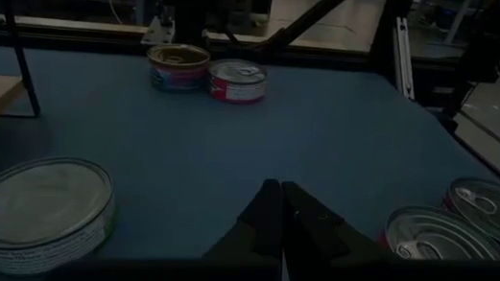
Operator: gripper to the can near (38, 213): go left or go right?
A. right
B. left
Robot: B.
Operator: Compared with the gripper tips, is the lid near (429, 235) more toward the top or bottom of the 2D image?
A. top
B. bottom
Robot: B.
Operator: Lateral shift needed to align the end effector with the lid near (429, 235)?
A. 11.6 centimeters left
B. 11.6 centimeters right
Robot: B.
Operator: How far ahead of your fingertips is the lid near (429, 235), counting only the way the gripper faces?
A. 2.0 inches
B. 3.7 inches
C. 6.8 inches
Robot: B.
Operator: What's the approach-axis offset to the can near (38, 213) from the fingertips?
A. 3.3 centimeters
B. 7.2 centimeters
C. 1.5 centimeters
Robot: B.
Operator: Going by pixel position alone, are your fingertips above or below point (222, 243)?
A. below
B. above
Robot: B.
